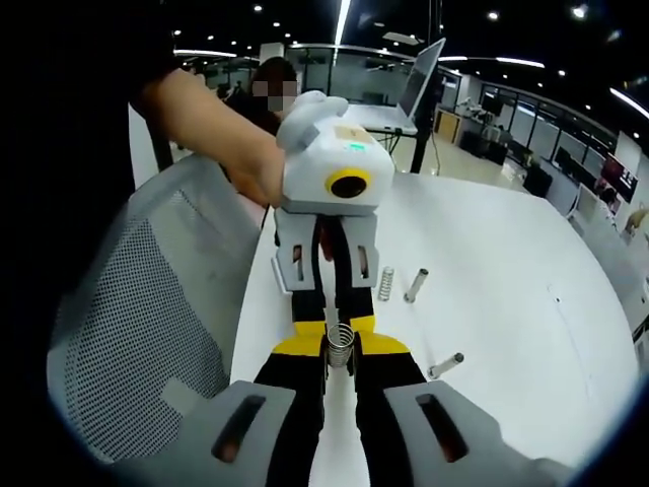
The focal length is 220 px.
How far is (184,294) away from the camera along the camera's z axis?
0.197 m

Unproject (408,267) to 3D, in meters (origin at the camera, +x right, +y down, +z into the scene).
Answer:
(0.119, 0.043, 0.320)

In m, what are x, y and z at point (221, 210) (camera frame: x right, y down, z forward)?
(-0.166, -0.043, 0.289)

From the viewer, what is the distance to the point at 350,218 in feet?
0.562

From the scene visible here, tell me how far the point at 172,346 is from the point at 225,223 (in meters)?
0.192

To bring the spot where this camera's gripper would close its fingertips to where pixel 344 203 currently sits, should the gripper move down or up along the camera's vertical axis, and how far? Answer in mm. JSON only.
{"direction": "up", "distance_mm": 87}

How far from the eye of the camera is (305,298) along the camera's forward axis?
14.7 cm

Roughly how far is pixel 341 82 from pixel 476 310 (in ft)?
17.850

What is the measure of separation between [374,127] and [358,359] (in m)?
0.481

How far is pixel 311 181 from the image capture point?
0.410ft

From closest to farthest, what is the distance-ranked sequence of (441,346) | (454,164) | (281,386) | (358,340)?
1. (281,386)
2. (358,340)
3. (441,346)
4. (454,164)

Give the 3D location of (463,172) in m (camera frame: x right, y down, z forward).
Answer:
(2.062, -1.044, 2.795)

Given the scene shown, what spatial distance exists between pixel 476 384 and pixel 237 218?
416mm

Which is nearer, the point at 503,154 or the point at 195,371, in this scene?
the point at 195,371

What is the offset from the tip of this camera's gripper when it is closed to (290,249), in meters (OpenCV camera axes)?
(-0.034, -0.055, 0.027)

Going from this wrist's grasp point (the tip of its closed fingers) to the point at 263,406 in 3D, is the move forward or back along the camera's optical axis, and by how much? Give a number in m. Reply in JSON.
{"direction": "back", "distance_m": 0.080}

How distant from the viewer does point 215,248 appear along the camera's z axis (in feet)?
0.874

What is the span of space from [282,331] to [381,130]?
1.467ft

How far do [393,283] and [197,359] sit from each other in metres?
0.277

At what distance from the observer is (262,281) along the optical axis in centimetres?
28.4

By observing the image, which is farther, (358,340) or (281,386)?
(358,340)

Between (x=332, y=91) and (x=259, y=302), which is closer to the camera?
(x=259, y=302)

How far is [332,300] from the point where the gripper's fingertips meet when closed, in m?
0.145

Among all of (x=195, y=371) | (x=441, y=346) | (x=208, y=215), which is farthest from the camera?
(x=208, y=215)

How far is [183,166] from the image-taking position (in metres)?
0.221

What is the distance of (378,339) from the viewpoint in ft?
0.319

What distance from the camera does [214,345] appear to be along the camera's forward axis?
8.27 inches
